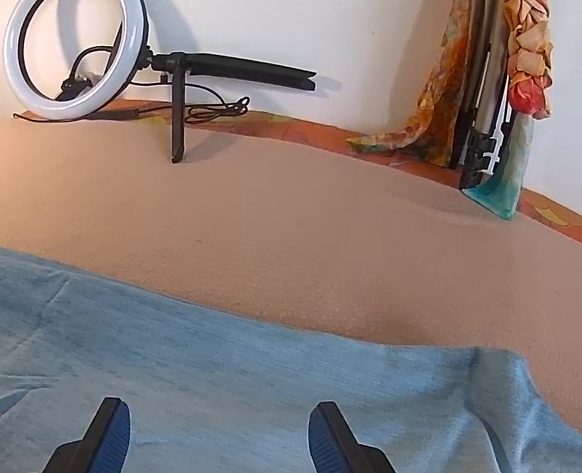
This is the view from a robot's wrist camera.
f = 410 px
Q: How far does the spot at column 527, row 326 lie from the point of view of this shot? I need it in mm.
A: About 258 millimeters
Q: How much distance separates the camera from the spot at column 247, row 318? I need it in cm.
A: About 22.8 centimeters
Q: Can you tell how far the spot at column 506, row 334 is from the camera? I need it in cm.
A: About 25.2 centimeters
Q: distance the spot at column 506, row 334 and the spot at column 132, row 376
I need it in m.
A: About 0.241 meters
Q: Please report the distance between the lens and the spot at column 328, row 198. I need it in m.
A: About 0.355 meters
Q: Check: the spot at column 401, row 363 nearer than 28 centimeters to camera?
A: Yep
